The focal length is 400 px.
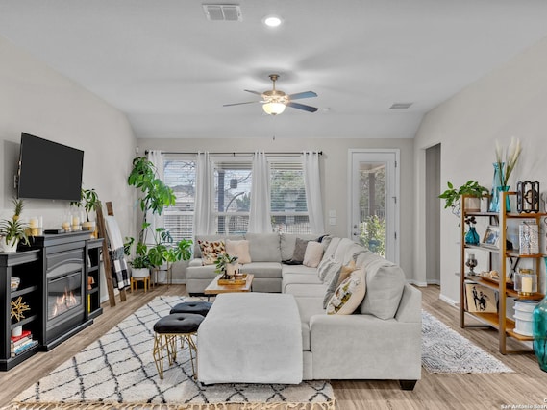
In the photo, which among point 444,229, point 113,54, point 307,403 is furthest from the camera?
point 444,229

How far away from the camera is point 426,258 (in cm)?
670

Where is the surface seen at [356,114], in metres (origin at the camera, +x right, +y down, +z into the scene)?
(1.32, -1.44, 6.38)

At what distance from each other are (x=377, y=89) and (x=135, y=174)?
12.8 feet

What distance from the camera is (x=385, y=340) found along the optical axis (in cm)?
278

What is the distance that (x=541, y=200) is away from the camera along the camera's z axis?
3515mm

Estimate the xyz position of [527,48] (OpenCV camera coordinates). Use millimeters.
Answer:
(2336, -1442, 3670)

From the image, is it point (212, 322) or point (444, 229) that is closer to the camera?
point (212, 322)

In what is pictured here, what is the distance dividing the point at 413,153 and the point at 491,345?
3809 mm

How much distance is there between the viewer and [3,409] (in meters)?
2.55

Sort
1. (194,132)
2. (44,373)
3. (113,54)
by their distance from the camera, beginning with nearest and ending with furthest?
(44,373), (113,54), (194,132)

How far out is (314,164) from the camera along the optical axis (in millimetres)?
6869

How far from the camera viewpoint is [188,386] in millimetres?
2849

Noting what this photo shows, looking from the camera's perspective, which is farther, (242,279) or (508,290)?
(242,279)

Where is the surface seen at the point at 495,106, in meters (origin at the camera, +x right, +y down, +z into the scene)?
(2.37, -1.06, 4.26)

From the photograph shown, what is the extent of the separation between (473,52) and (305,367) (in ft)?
10.5

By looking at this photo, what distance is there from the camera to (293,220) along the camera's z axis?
22.9 ft

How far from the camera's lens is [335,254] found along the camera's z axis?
5.11 meters

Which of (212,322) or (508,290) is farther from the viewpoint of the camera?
(508,290)

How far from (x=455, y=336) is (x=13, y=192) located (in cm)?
440

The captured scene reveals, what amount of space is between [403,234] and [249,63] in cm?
420

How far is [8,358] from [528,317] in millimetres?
4273

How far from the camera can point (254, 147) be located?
22.8 feet
